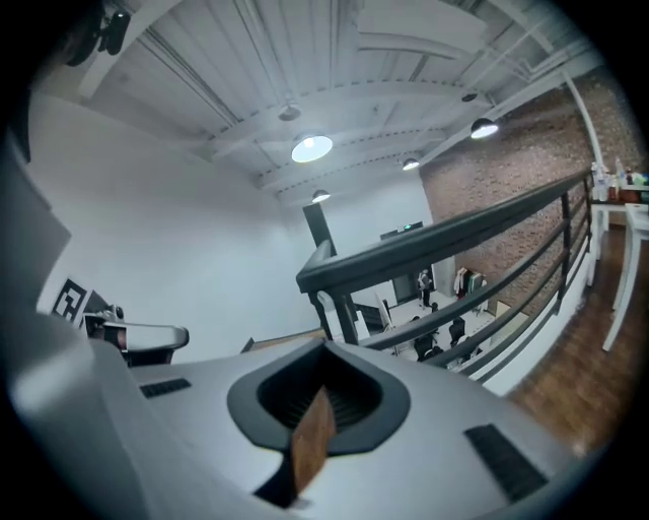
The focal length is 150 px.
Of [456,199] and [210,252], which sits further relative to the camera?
[456,199]

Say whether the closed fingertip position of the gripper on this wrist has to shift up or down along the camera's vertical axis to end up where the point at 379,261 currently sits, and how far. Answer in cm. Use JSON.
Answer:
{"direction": "up", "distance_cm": 4.8}

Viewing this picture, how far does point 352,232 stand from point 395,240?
559.4cm

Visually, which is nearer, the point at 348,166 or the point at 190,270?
the point at 190,270

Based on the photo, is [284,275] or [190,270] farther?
[284,275]

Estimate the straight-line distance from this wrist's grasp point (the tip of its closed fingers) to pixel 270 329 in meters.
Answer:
2.77

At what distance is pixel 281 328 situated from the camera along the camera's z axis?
2842 millimetres

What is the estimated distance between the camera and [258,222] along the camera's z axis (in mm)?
3208

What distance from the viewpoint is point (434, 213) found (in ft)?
18.07

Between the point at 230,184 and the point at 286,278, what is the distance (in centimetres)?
256.1

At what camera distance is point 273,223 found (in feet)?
13.62

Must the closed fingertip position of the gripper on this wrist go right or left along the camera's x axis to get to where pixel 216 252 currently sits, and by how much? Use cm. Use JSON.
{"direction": "left", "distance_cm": 139.2}

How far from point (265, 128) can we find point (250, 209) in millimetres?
1697

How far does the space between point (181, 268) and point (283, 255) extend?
10.144ft

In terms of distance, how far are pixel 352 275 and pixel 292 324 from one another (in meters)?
3.58

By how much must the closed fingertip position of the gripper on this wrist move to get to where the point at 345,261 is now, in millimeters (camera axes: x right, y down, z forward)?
(46, -48, 172)

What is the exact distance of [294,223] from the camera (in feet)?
18.03

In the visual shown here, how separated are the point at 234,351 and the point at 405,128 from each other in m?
5.93

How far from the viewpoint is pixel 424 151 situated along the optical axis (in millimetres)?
4686

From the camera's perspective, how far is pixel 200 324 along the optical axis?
1.21m

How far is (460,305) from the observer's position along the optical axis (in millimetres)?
339

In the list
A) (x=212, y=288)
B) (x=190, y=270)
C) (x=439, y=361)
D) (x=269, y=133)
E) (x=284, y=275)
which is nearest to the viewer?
(x=439, y=361)

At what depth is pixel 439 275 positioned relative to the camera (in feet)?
19.75

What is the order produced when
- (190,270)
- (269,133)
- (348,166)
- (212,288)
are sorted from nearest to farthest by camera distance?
1. (190,270)
2. (212,288)
3. (269,133)
4. (348,166)

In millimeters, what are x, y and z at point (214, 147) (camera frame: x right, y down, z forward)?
(-1661, -1683, 1732)

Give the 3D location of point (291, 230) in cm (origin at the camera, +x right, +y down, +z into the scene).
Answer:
(-119.1, -105.2, 551.0)

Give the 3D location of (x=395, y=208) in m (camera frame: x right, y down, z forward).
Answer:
(2.868, -1.991, 5.629)
